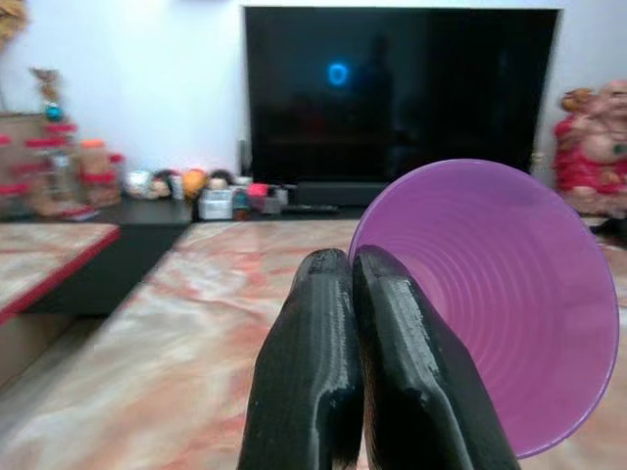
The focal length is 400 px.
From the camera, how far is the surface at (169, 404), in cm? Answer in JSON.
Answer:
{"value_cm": 33.0}
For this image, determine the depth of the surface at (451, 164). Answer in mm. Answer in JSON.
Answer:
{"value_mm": 113}
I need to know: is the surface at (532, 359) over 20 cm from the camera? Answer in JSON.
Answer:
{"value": false}
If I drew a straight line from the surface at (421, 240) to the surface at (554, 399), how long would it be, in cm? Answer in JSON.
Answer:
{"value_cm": 6.6}
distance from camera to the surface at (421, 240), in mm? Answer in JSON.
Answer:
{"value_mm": 149}
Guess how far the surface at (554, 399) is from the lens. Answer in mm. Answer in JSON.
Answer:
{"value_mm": 104}
